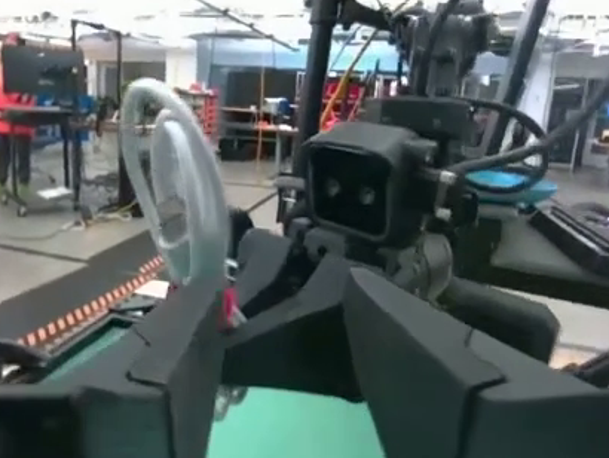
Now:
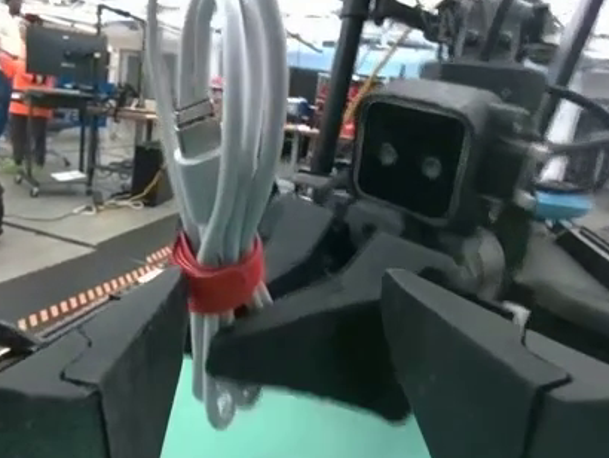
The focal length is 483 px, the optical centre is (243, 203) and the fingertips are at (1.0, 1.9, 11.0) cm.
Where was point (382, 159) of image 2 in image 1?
[329, 191]
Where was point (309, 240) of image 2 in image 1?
[274, 266]
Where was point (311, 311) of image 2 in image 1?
[273, 325]
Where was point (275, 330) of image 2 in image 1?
[249, 343]
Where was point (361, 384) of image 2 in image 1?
[324, 374]
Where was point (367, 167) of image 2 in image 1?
[319, 198]
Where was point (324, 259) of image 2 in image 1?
[290, 279]
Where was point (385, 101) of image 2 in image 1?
[323, 146]
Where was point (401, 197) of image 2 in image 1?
[348, 219]
